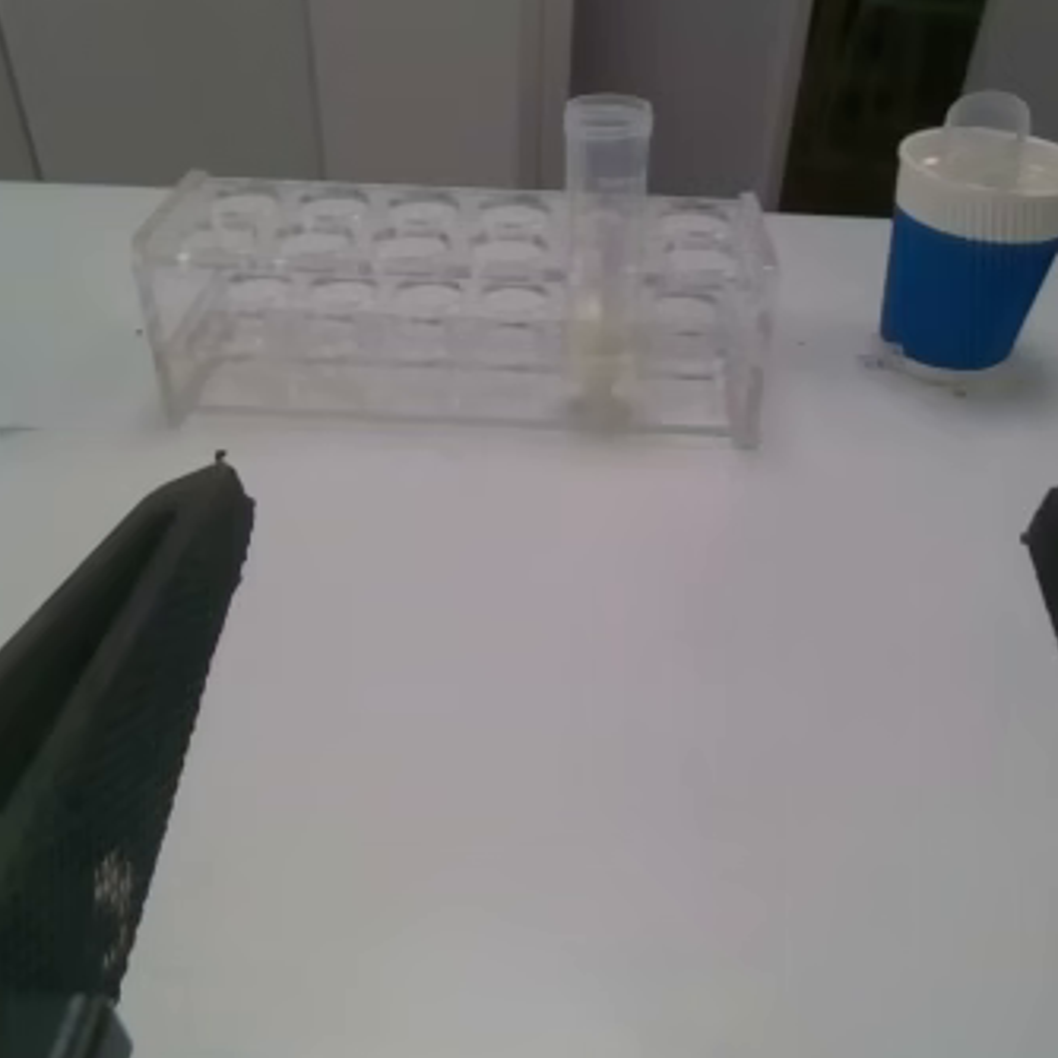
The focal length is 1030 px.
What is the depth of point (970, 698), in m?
0.31
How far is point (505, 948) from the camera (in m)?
0.25
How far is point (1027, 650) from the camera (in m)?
0.33
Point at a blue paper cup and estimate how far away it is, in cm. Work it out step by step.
Location: (980, 232)
Edges: (891, 245), (1048, 266)
Span in the image = √((1048 - 891)² + (266 - 245)²) = 158 px
Physical span ≈ 6.3 cm
Distance = focal length · physical span / span in the image = 1030 · 6.3 / 158 = 41.1 cm
